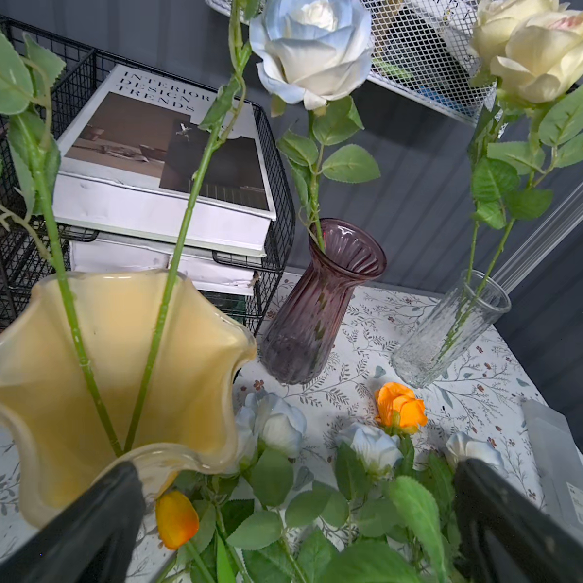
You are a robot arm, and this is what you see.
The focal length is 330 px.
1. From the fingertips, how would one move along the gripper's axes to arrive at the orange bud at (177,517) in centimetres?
10.8 centimeters left, then 21.9 centimeters down, then 11.7 centimeters forward
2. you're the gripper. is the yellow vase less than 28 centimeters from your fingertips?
yes
